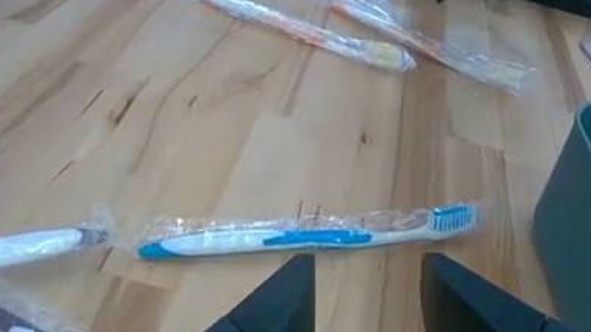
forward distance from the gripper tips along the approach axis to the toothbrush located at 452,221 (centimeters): 16.5
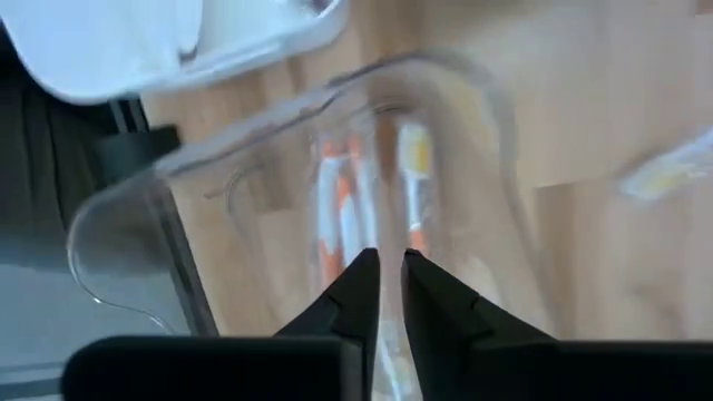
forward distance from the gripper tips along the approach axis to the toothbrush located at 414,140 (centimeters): 12.0
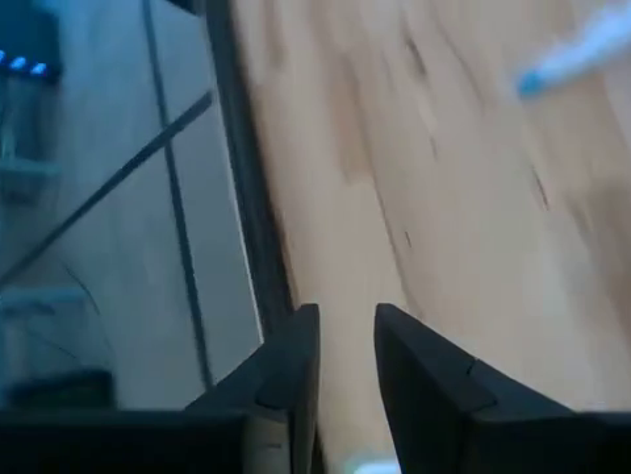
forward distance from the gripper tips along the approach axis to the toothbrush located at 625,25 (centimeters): 11.5
